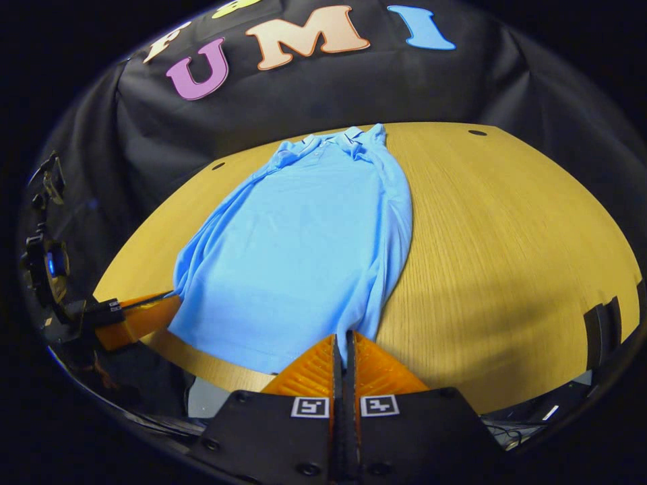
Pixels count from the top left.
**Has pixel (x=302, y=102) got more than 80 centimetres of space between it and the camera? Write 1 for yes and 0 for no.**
0

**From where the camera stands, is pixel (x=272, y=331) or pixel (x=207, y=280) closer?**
pixel (x=272, y=331)

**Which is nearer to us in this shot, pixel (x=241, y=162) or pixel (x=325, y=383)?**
pixel (x=325, y=383)

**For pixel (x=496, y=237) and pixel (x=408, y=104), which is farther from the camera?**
pixel (x=408, y=104)

